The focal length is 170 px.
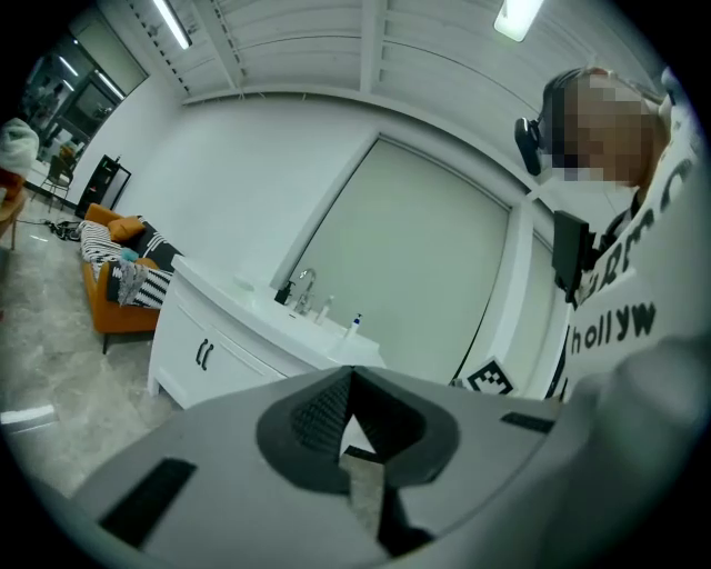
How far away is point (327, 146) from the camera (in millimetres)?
1142

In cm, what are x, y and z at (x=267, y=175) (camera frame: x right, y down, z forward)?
(-69.0, -87.2, 109.8)

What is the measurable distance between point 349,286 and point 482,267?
1169 mm

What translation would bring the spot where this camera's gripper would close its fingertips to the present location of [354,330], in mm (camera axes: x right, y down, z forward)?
(-5, 193, 771)

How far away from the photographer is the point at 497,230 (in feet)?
4.231

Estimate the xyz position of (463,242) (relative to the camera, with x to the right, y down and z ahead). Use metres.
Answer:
(0.933, -0.360, 1.259)

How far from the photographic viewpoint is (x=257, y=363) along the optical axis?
49.9 centimetres

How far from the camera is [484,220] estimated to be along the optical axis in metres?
1.291

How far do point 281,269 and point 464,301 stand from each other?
1.417m

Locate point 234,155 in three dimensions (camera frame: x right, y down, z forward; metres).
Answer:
(-1.116, -1.217, 1.129)

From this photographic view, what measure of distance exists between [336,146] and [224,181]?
3.267 feet

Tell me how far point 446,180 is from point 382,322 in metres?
1.431

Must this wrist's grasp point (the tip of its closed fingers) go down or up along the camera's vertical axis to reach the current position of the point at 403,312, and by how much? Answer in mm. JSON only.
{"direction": "down", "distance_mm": 153}

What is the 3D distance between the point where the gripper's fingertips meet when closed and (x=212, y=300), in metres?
0.623

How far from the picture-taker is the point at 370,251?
122.7 centimetres

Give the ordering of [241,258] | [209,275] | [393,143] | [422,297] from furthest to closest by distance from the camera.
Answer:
1. [393,143]
2. [422,297]
3. [241,258]
4. [209,275]

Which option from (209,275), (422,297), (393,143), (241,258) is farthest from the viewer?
(393,143)

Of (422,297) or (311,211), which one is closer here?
(311,211)

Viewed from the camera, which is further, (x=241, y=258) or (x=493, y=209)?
(x=493, y=209)

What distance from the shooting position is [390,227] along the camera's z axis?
1248 millimetres

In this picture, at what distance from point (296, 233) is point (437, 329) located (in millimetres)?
1240

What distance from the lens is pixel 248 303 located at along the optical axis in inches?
23.69

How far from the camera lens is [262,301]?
32.17 inches

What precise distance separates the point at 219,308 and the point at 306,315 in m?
0.464

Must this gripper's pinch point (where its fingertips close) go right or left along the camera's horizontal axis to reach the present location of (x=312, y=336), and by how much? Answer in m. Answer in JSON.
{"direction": "left", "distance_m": 0.188}

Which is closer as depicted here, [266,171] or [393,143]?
[266,171]

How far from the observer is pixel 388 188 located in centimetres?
128.4
